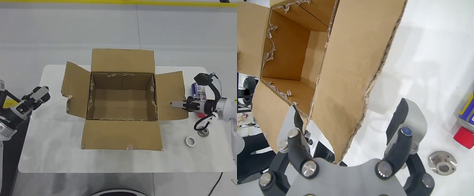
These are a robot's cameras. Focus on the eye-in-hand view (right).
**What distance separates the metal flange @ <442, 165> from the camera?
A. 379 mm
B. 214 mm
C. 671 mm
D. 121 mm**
B.

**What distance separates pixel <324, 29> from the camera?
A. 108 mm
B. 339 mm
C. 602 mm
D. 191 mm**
B.

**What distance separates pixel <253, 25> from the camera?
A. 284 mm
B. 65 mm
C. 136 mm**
A.

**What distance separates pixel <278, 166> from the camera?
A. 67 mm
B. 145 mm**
A.

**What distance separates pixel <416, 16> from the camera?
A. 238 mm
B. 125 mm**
A.

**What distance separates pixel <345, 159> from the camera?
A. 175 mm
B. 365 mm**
B.

